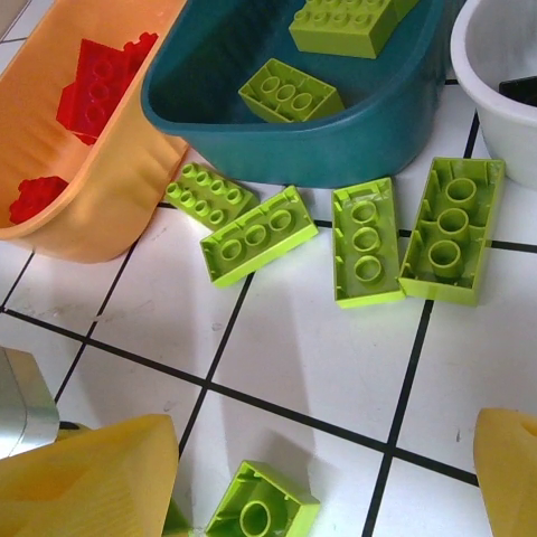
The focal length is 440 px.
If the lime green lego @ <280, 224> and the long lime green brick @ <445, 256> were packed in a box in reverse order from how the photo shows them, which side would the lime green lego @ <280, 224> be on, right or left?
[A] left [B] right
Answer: [B] right
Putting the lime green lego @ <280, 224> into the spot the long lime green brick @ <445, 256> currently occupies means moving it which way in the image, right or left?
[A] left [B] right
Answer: [B] right
